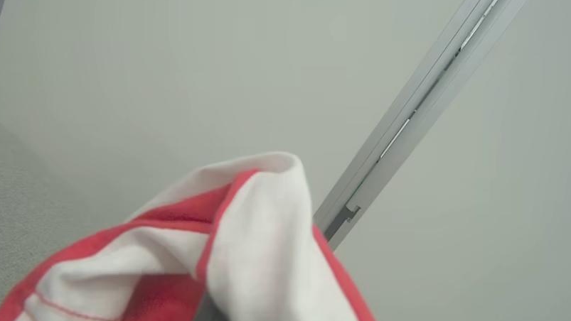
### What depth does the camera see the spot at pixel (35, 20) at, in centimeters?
83.9 centimeters

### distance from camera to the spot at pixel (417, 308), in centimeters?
58.8 centimeters

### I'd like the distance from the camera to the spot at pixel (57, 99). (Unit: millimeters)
829 millimeters

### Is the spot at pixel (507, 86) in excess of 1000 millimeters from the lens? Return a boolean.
false

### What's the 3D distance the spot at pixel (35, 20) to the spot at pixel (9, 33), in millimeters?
107 millimeters

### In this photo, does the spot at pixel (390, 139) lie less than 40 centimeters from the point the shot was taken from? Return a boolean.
false

